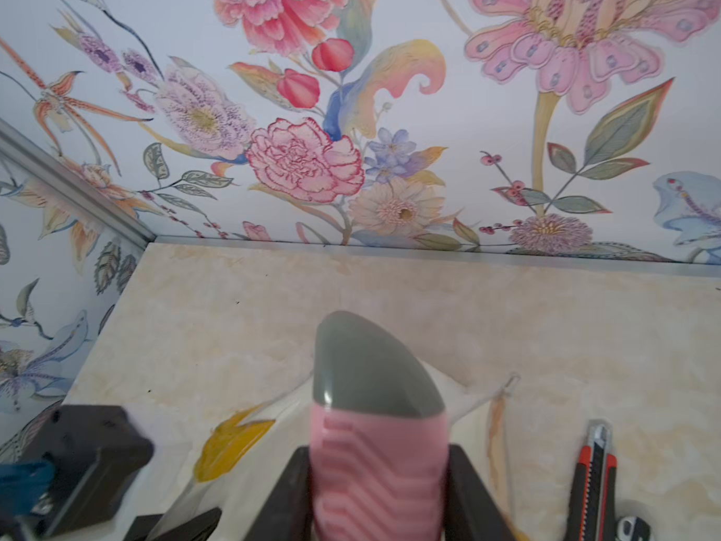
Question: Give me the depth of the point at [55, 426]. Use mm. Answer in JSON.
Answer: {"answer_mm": 133}

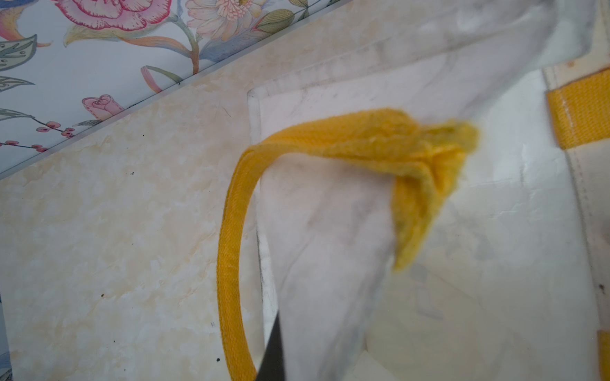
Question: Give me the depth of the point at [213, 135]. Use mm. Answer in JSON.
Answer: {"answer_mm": 353}

